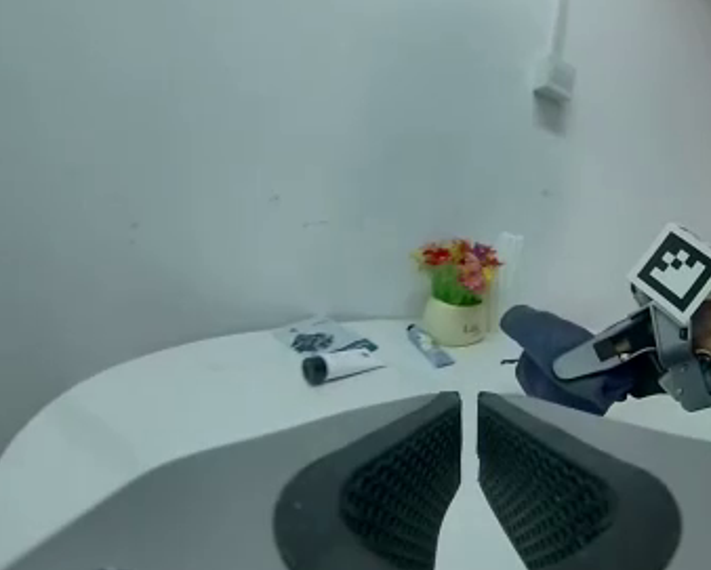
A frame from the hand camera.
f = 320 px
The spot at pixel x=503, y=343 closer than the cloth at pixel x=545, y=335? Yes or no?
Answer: No
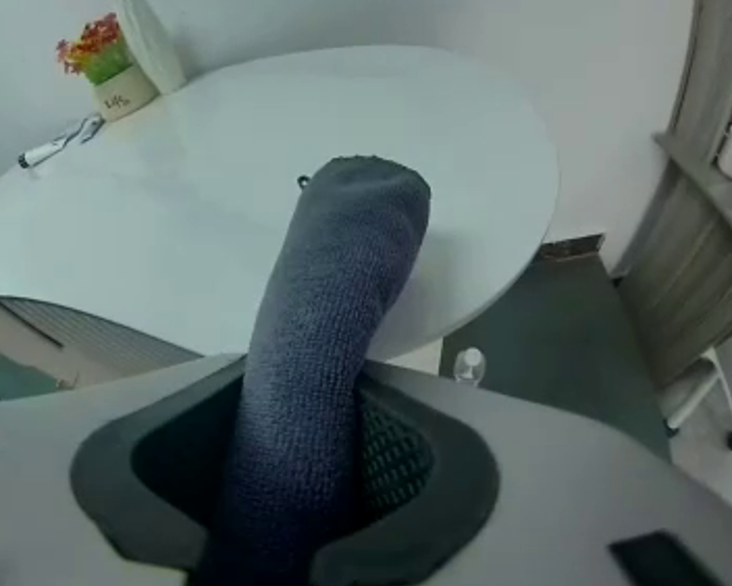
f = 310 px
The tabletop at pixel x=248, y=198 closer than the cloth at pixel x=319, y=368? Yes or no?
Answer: No
